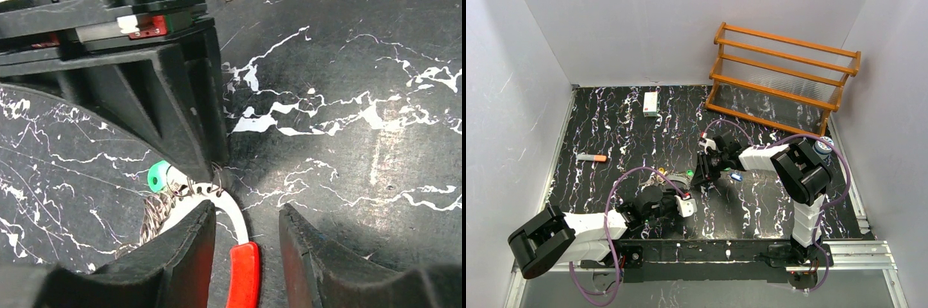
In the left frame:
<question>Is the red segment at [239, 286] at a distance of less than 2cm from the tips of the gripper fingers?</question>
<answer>no</answer>
